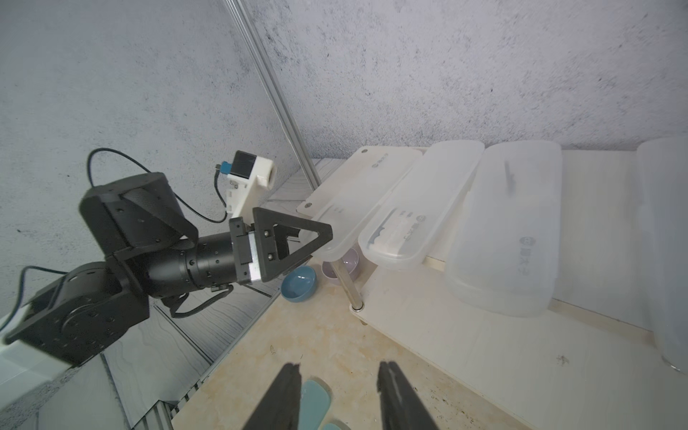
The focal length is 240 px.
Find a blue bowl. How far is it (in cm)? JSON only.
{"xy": [299, 281], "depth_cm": 72.8}
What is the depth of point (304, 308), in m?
0.680
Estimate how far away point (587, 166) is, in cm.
24.6
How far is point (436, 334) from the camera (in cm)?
45.5
